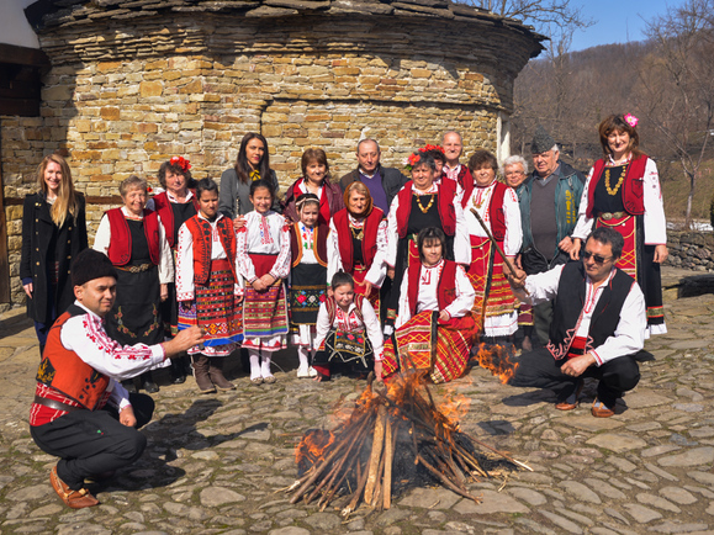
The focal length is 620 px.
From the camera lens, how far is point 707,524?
3005 mm

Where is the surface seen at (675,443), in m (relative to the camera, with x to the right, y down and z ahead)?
(1.99, 1.10, 3.88)

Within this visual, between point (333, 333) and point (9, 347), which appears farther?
point (9, 347)

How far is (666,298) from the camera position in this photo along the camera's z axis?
9272 millimetres

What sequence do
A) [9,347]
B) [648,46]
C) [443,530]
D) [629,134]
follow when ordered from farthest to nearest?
[648,46] → [9,347] → [629,134] → [443,530]

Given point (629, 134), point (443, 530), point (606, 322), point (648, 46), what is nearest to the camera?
point (443, 530)

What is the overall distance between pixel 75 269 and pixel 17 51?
683cm

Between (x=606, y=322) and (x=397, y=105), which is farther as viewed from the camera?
(x=397, y=105)

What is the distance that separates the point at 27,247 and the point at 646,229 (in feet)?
17.4

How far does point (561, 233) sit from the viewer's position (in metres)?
5.91

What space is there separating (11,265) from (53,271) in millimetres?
4362

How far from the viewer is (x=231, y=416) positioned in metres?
4.70

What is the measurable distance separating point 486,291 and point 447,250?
566 mm

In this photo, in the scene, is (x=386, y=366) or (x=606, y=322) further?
(x=386, y=366)

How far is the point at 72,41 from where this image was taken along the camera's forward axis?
28.8 feet

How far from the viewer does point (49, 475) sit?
3.71 meters

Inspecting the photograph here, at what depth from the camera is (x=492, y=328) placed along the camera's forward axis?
5922 mm

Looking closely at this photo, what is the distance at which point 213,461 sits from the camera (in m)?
3.88

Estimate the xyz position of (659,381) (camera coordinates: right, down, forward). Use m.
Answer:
(2.43, 0.92, 5.00)

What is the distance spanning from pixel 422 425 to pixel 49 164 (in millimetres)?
3905

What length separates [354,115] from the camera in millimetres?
8938

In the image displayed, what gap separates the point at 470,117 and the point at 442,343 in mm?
5292

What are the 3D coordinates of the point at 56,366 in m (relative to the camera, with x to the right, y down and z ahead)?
(-1.62, 0.53, 3.37)
